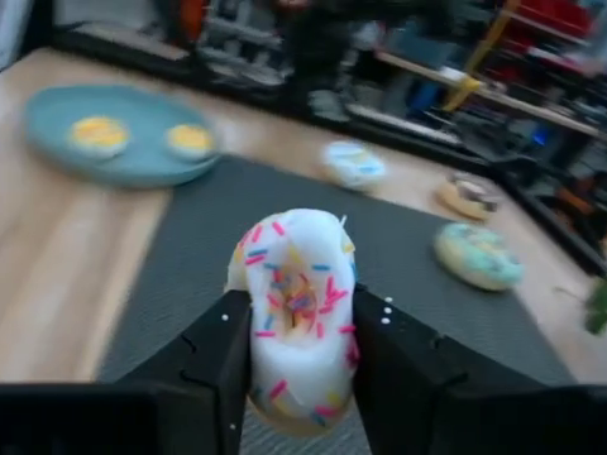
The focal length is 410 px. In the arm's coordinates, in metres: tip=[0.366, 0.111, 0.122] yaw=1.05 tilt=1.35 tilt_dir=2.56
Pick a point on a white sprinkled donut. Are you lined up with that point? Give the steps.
White sprinkled donut: at (292, 266)
Going straight down, the gripper lands at: (295, 299)
Gap right in the image ≈ -0.007 m
Gap up in the image ≈ -0.006 m, ignoring height (the point only appears above the landing spot because of the viewpoint)
Image right, in the arm's axes = (cos(yaw), sin(yaw)) = (cos(1.05), sin(1.05)) = (0.498, 0.867)
Image up, in the arm's axes = (-sin(yaw), cos(yaw)) = (-0.867, 0.498)
Move = gap right × image right + gap up × image up = -0.007 × (0.498, 0.867) + (-0.006) × (-0.867, 0.498) = (0.002, -0.009) m
New position = tip + move = (0.366, 0.111) + (0.002, -0.009) = (0.368, 0.102) m
Length of the move = √(0.002² + (-0.009)²) = 0.009 m
Lined up (within 0.02 m)? 0.009 < 0.02, so yes
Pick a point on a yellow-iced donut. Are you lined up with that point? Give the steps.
Yellow-iced donut: at (191, 140)
Going straight down, the gripper lands at: (295, 299)
Gap right in the image ≈ -0.053 m
Gap up in the image ≈ 0.307 m
Image right, in the arm's axes = (cos(yaw), sin(yaw)) = (cos(1.05), sin(1.05)) = (0.498, 0.867)
Image up, in the arm's axes = (-sin(yaw), cos(yaw)) = (-0.867, 0.498)
Move = gap right × image right + gap up × image up = -0.053 × (0.498, 0.867) + 0.307 × (-0.867, 0.498) = (-0.293, 0.107) m
New position = tip + move = (0.366, 0.111) + (-0.293, 0.107) = (0.073, 0.218) m
Length of the move = √((-0.293)² + 0.107²) = 0.312 m
Lined up (within 0.02 m)? 0.312 ≥ 0.02, so no
